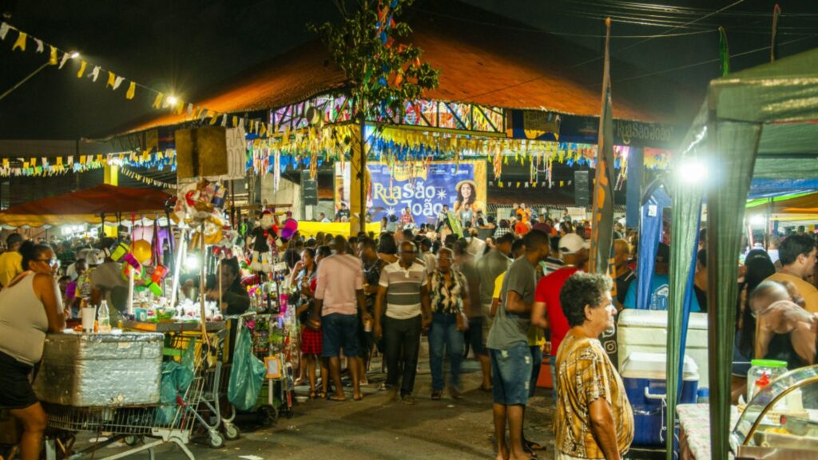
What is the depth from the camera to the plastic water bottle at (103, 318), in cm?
766.0
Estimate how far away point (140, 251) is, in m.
10.172
